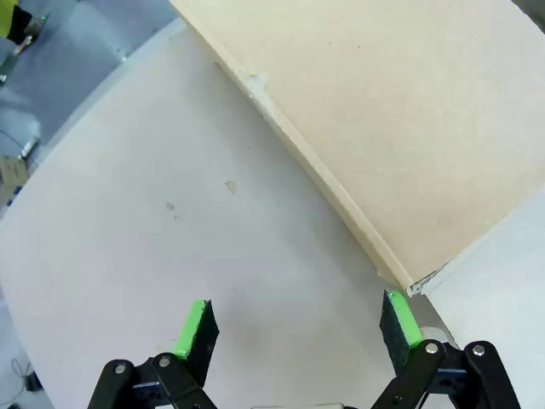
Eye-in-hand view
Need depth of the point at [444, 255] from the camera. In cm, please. 11.5 centimeters
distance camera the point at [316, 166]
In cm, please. 13.9 centimeters
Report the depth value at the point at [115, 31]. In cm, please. 145.4 centimeters
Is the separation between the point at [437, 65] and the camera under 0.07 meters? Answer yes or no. No
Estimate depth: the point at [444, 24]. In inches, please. 5.0 inches
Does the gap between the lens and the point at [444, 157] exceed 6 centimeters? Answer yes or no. Yes
